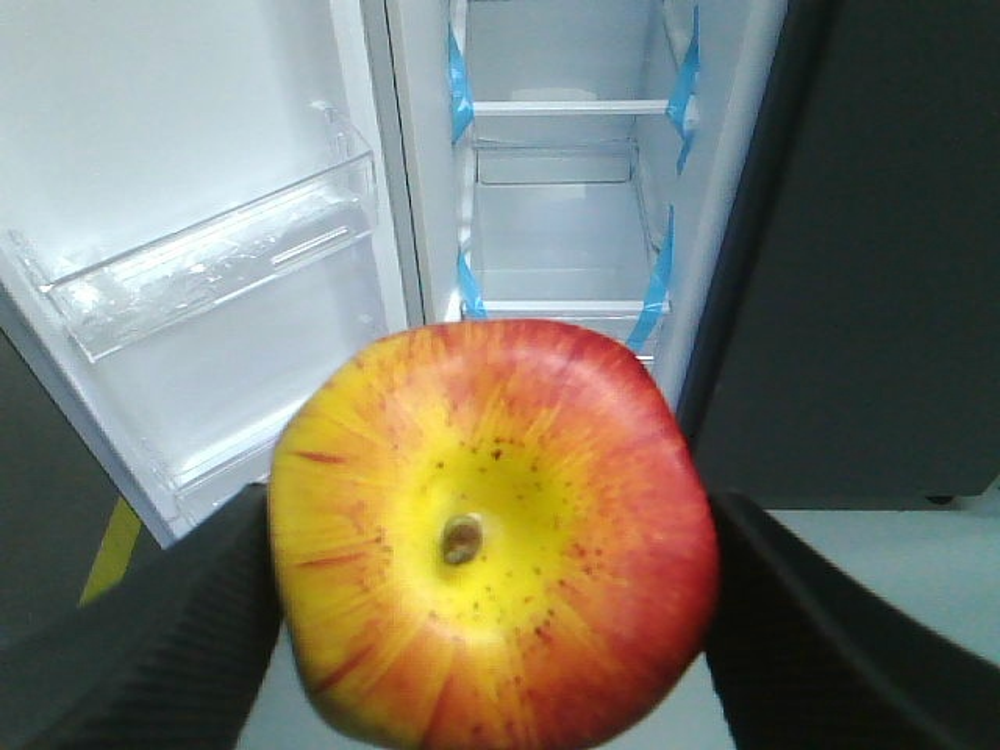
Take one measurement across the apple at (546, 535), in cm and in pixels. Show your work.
True size ≈ 6.0 cm
Endpoints: (272, 535), (714, 535)
Size in the image = 714 - 272 = 442 px
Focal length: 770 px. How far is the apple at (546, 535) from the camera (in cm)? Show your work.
Distance from the camera = focal length * true size / size in the image = 770 * 6.0 / 442 = 10.5 cm
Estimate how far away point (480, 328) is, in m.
0.120
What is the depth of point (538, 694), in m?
0.097
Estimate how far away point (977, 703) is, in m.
0.066
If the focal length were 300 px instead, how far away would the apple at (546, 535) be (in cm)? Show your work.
Distance from the camera = focal length * true size / size in the image = 300 * 6.0 / 442 = 4.1 cm
